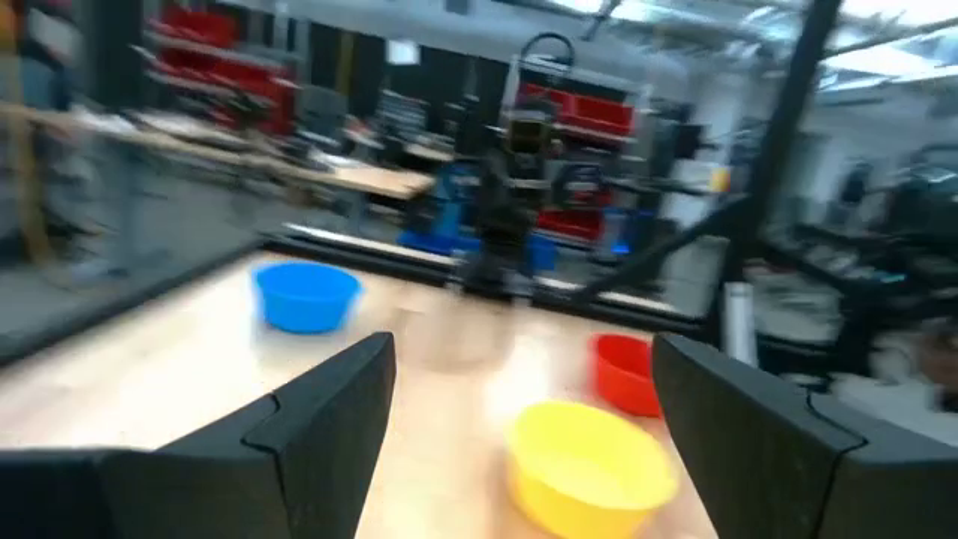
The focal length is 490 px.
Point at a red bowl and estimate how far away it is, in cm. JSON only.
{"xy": [620, 352], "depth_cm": 58.8}
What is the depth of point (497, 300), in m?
0.773
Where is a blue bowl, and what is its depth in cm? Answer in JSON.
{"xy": [307, 285], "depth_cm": 59.0}
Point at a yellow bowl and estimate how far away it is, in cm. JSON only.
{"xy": [593, 479], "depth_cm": 39.6}
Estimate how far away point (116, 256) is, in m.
2.604
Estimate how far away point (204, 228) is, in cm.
341.0
